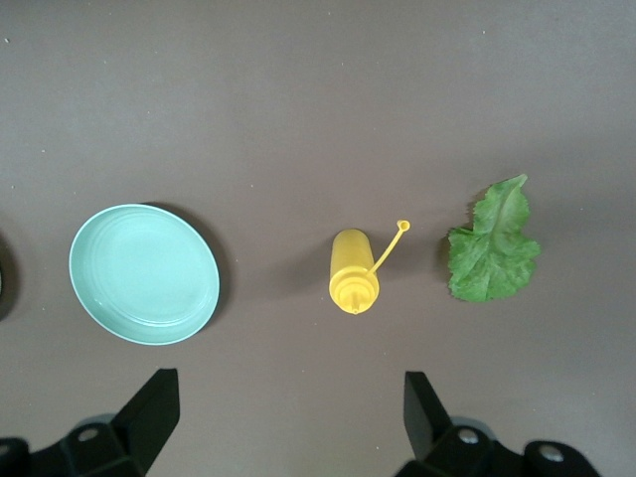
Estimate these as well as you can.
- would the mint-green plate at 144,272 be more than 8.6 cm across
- Yes
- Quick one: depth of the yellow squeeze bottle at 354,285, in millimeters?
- Roughly 356 mm.
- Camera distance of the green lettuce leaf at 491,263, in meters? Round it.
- About 0.49 m from the camera.
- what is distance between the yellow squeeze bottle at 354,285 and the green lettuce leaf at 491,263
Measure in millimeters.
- Approximately 230 mm.
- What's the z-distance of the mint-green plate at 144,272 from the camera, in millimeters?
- It's 519 mm away.
